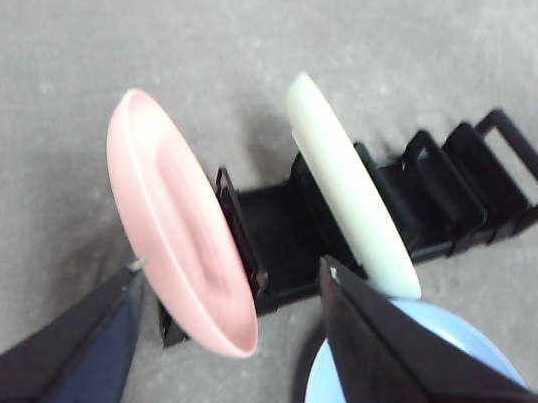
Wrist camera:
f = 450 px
Does the left half of the photo contain less or more of the blue plate at [452, 328] than the right half?
Answer: Less.
If the robot kept only the right half of the image, would the part of the blue plate at [452, 328] still be visible?
Answer: Yes.
